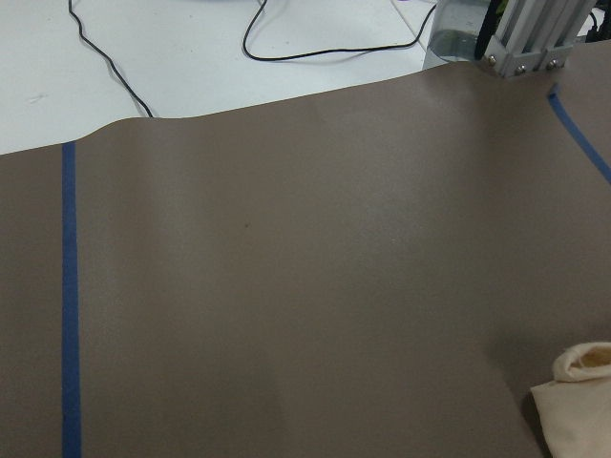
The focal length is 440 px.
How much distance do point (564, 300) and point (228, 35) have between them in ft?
1.695

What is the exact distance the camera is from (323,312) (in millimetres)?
280

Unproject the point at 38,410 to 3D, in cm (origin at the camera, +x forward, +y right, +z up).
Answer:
(24.7, -15.0, -10.0)

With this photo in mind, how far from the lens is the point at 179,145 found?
352mm

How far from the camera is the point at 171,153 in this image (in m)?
0.348

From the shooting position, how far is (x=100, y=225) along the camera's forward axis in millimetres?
312

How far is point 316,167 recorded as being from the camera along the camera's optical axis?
0.342 meters

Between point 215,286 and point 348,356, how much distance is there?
96mm

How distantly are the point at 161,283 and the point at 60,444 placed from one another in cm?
10.3

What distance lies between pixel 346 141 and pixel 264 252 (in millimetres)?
118

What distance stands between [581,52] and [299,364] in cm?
39.6

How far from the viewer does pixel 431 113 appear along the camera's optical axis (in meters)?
0.374

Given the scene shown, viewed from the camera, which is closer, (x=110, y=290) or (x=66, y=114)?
(x=110, y=290)

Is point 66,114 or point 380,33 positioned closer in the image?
point 66,114

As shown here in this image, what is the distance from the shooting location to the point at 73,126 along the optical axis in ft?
1.667

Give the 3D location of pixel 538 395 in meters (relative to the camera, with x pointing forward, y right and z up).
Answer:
(0.251, 0.132, -0.093)

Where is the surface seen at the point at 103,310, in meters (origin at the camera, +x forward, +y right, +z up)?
(0.279, -0.127, -0.050)

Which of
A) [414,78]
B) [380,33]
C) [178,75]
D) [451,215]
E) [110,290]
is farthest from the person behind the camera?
[380,33]

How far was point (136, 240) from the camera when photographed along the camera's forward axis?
1.004 ft

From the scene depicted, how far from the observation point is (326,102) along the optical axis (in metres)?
0.380

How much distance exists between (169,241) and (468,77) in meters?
0.293

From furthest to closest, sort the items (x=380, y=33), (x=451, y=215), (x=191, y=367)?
(x=380, y=33) > (x=451, y=215) > (x=191, y=367)

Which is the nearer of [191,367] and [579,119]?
[191,367]
